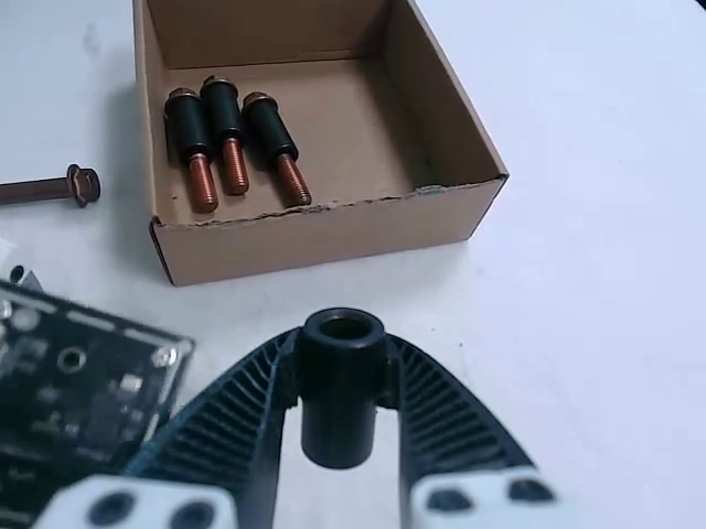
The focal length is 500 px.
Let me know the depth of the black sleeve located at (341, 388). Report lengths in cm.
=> 12.0 cm.
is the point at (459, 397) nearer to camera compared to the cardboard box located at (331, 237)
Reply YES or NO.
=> YES.
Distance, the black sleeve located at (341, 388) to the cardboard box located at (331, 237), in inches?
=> 4.3 in.
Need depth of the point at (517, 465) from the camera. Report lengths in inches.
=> 3.3 in.
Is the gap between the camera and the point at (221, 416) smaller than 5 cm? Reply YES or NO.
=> NO.
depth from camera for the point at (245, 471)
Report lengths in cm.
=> 8.3 cm.
